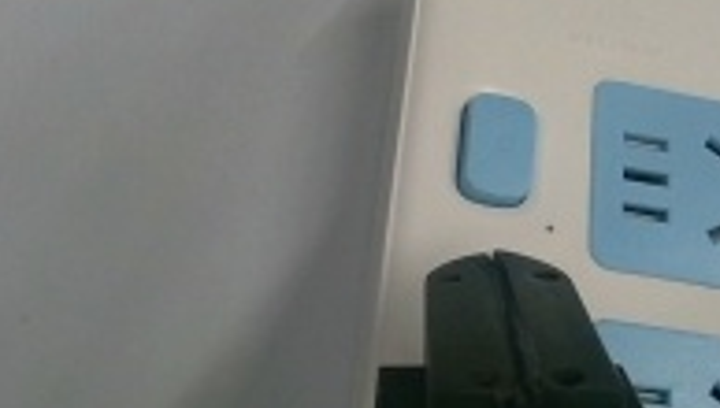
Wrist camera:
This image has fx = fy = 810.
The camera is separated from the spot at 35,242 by 142 mm.
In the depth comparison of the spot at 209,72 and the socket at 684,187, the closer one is the socket at 684,187.
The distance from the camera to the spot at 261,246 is 146 mm.
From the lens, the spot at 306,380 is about 137 mm away.
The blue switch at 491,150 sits 125 mm from the camera.
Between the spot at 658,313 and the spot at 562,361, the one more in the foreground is the spot at 562,361.
